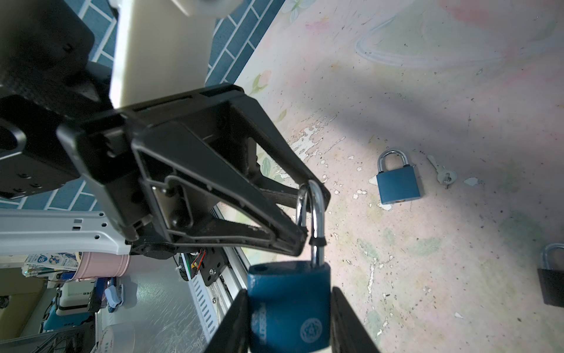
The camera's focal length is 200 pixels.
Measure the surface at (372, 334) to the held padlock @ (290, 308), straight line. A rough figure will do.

24 cm

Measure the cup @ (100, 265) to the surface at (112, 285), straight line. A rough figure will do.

8 cm

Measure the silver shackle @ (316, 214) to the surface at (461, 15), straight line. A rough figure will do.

39 cm

